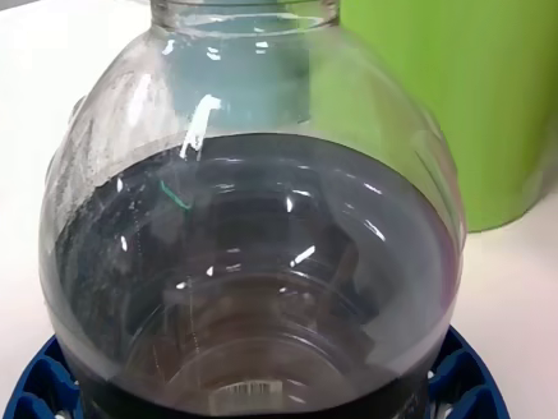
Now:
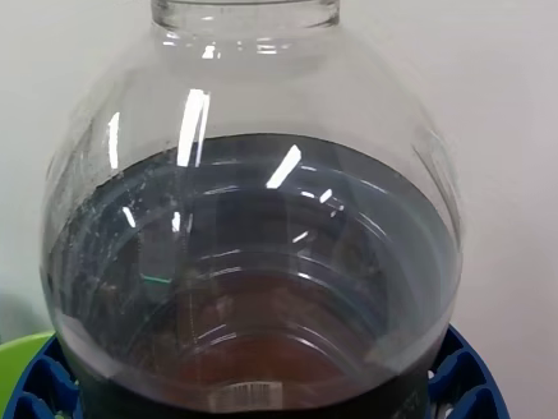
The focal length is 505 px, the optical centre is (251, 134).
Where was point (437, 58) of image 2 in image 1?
out of view
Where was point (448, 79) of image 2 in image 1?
out of view
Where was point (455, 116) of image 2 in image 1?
out of view
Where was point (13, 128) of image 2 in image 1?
out of view
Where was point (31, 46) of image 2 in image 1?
out of view
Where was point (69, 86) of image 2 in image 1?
out of view
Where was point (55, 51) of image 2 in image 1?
out of view
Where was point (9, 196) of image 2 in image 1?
out of view
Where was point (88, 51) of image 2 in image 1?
out of view
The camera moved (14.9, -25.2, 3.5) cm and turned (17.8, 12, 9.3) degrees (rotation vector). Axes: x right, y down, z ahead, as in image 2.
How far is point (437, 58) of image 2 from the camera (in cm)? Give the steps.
Same point in image 1: out of view, so can't triangulate
Estimated depth: about 25.6 cm
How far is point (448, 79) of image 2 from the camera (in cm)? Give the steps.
Same point in image 1: out of view, so can't triangulate
Estimated depth: about 25.8 cm
